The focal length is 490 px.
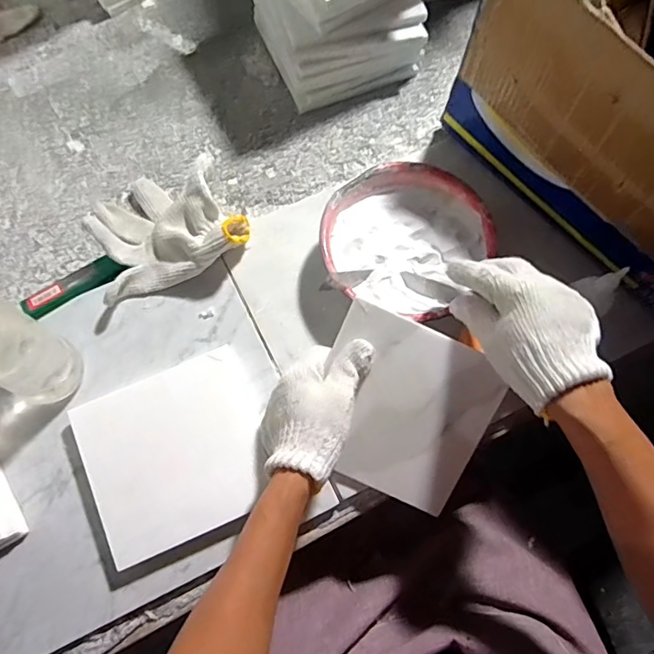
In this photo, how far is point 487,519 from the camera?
1.711ft

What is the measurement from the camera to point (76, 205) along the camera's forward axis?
57.0cm

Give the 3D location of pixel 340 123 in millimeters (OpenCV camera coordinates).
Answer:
(16, -236, 612)

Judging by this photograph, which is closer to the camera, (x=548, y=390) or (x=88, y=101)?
(x=548, y=390)

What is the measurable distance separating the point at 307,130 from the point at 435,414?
372 millimetres

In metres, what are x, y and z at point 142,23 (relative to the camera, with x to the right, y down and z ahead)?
(-0.227, -0.372, 0.662)

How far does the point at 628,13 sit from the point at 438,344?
39.2 centimetres

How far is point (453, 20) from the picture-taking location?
26.18 inches

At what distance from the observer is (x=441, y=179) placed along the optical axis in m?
0.51

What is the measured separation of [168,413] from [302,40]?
0.42 meters

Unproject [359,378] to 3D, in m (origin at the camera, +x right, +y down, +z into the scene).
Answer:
(0.028, 0.046, 0.421)

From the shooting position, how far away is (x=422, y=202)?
0.53 m

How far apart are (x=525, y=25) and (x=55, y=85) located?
0.52 metres

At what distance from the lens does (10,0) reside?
67.2 cm

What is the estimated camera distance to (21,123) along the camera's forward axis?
608mm

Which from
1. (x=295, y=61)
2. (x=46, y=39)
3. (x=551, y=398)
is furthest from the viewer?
(x=46, y=39)

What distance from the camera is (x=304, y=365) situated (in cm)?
42.0

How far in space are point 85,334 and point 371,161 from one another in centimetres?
36.5

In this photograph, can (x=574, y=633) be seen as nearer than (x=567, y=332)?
No

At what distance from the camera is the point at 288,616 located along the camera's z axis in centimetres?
47.6

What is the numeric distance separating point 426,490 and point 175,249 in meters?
0.34

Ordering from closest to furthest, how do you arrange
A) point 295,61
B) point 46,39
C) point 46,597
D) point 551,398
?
point 551,398
point 46,597
point 295,61
point 46,39

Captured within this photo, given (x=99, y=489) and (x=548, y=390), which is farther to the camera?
(x=99, y=489)
